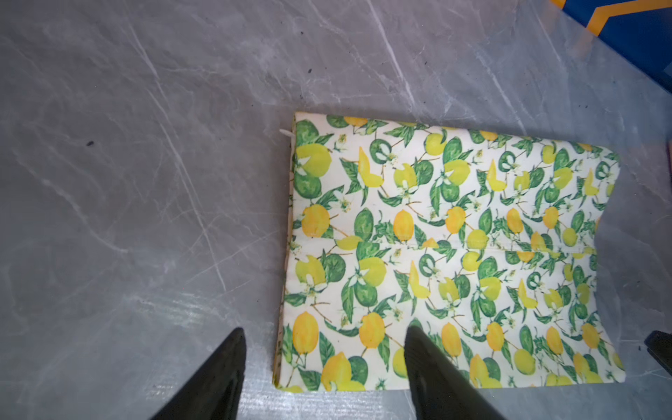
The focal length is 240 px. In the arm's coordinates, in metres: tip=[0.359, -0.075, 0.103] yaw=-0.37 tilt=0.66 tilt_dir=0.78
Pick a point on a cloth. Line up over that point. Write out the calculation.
Cloth: at (454, 237)
Going straight down, the gripper lands at: (297, 296)
Error right in the image ≈ 0.141 m
Error up in the image ≈ 0.038 m
Image right, in the arm's axes = (cos(yaw), sin(yaw)) = (cos(-0.37), sin(-0.37)) = (0.932, -0.362)
Image up, in the arm's axes = (-sin(yaw), cos(yaw)) = (0.362, 0.932)
Move = error right × image right + error up × image up = 0.141 × (0.932, -0.362) + 0.038 × (0.362, 0.932) = (0.145, -0.016) m
Target = tip + move = (0.359, -0.075) + (0.145, -0.016) = (0.504, -0.091) m
Length of the move = √(0.145² + (-0.016)²) = 0.146 m
Lined up before moving (within 0.02 m)? 0.146 ≥ 0.02, so no
